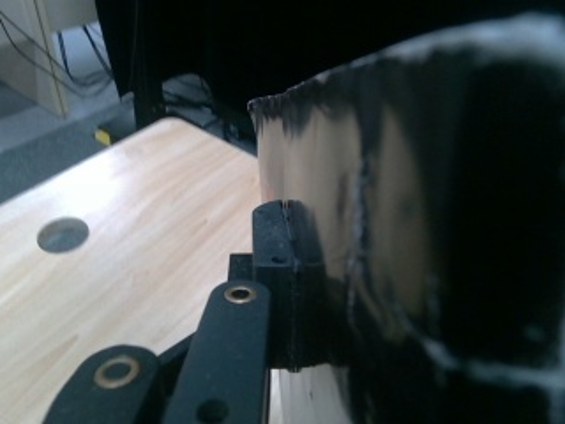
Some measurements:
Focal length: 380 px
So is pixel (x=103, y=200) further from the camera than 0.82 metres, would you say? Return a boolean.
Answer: false
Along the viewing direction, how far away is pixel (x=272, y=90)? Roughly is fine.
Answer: roughly 1.4 metres
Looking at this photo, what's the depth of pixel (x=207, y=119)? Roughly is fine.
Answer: roughly 1.7 metres
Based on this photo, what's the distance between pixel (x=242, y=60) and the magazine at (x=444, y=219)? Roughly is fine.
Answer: roughly 1.5 metres
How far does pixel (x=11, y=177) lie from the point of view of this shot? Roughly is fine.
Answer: roughly 1.2 metres
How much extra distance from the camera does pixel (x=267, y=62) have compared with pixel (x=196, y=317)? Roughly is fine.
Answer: roughly 1.0 metres
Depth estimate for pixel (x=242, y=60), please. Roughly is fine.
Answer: roughly 1.4 metres
